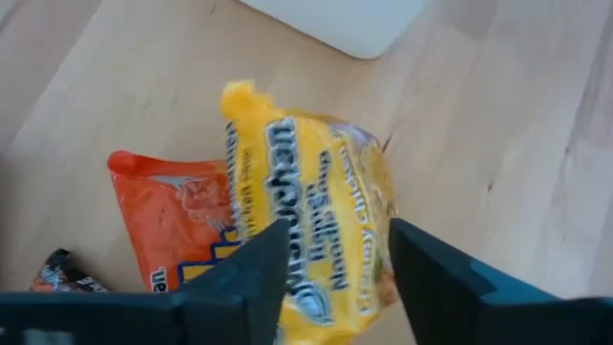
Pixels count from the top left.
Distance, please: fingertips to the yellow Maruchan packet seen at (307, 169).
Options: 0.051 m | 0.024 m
0.051 m

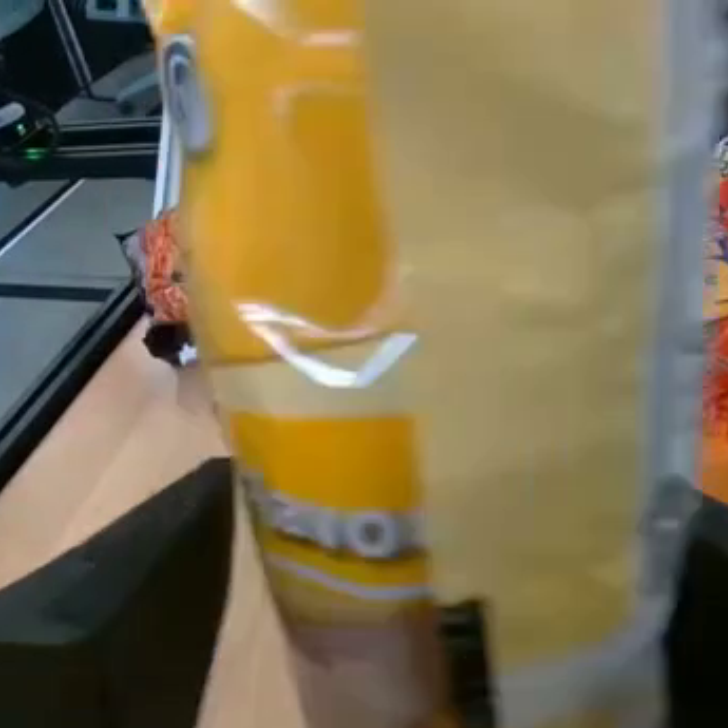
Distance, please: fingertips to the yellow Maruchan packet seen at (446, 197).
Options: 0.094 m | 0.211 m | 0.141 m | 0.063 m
0.063 m

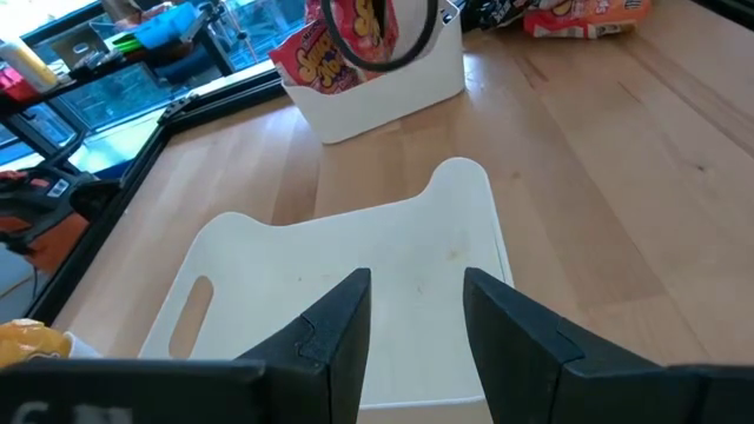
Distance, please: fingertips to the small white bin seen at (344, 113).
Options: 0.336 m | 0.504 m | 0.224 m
0.336 m

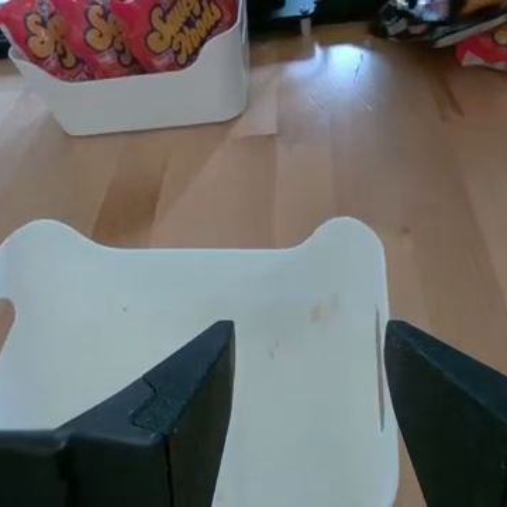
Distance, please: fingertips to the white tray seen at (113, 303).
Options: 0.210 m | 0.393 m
0.210 m

